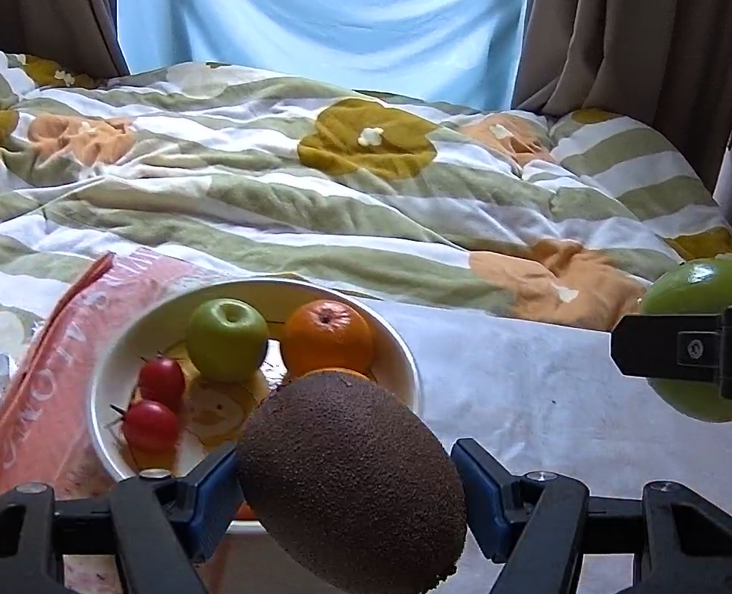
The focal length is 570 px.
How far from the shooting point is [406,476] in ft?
0.378

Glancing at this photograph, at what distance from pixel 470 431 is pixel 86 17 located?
151.4cm

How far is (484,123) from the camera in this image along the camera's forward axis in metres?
1.190

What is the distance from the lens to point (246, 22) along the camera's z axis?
1.444 m

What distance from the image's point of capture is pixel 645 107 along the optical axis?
1.216 metres

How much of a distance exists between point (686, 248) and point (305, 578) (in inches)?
37.81

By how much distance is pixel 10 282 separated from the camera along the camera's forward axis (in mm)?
717

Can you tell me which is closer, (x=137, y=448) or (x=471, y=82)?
(x=137, y=448)

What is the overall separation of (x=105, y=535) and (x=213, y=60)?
65.03 inches

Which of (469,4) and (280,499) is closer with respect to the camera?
(280,499)

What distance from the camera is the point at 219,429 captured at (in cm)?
32.8

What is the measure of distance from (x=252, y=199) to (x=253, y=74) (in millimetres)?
492

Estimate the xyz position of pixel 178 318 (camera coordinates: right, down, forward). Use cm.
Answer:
(-12.9, 1.4, 37.7)

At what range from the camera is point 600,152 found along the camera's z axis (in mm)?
1122

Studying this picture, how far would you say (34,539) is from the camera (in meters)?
0.072

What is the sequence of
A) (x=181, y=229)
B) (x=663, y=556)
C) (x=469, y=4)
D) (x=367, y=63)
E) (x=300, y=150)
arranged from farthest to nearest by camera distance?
(x=367, y=63), (x=469, y=4), (x=300, y=150), (x=181, y=229), (x=663, y=556)

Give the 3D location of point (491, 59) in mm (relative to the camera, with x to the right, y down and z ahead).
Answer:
(353, -670, 1468)

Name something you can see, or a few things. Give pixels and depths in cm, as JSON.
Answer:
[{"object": "white cloth", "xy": [586, 391], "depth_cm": 38.9}, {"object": "orange-patterned towel", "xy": [40, 376], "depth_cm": 33.8}, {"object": "white oval bowl", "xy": [108, 376], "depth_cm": 32.2}, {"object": "brown kiwi", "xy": [351, 486], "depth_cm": 11.4}, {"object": "green apple", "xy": [227, 338], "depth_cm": 33.1}]
